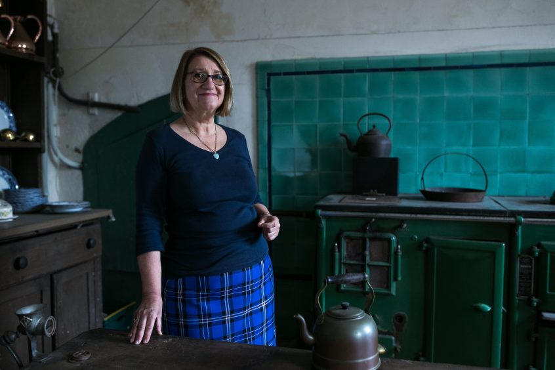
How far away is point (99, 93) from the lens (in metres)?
3.27

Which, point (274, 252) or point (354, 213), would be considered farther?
point (274, 252)

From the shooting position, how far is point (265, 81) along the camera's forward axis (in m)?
2.96

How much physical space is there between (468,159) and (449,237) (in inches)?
28.1

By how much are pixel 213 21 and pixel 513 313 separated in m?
2.37

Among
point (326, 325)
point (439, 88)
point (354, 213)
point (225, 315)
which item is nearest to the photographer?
point (326, 325)

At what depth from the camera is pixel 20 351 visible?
2125 millimetres

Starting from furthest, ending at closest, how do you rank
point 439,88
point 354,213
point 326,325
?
1. point 439,88
2. point 354,213
3. point 326,325

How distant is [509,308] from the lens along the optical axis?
7.09ft

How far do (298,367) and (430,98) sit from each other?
2.07 metres

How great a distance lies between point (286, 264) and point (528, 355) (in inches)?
55.3

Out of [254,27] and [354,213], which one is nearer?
[354,213]

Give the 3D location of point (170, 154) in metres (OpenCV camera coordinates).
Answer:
(-0.34, -0.10, 1.49)

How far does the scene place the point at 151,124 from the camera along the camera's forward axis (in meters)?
3.16

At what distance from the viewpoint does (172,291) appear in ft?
5.05

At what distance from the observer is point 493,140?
2695mm

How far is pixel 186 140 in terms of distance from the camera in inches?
60.8

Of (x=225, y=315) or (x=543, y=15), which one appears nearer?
(x=225, y=315)

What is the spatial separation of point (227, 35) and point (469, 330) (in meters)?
2.18

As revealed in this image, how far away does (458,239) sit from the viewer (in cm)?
219

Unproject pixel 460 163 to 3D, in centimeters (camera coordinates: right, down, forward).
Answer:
(106, -12, 275)

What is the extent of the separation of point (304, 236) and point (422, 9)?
151 centimetres

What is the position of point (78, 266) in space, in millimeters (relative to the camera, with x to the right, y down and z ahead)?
(-1015, 413, 2418)
